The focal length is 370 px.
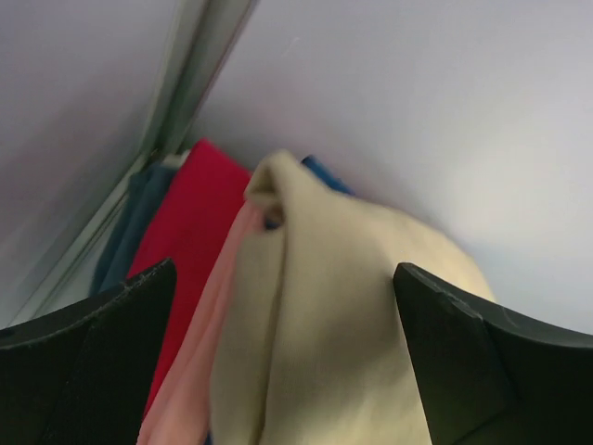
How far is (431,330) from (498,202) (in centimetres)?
16.7

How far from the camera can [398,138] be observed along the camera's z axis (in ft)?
0.75

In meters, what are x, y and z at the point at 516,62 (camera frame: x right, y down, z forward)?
(0.101, -0.074, 0.166)

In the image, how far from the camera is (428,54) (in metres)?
0.18

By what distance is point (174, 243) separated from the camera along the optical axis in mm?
216

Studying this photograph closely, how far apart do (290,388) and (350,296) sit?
4.0cm

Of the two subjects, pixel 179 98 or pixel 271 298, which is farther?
pixel 179 98

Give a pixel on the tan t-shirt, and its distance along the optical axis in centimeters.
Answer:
[342,324], 13.3 centimeters

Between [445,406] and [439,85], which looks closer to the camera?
[445,406]

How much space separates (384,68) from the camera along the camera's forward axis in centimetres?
19.3

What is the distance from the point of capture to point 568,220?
0.23 metres

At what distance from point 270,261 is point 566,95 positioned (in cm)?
15.9

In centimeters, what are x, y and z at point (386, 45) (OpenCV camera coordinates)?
(4.5, -8.9, 18.3)

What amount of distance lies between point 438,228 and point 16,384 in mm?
284

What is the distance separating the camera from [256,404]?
12.0 centimetres

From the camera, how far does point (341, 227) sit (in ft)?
0.50

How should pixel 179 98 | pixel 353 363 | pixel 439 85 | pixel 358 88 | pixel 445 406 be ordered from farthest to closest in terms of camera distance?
pixel 179 98 > pixel 358 88 > pixel 439 85 > pixel 353 363 > pixel 445 406

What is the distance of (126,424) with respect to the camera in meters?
0.10
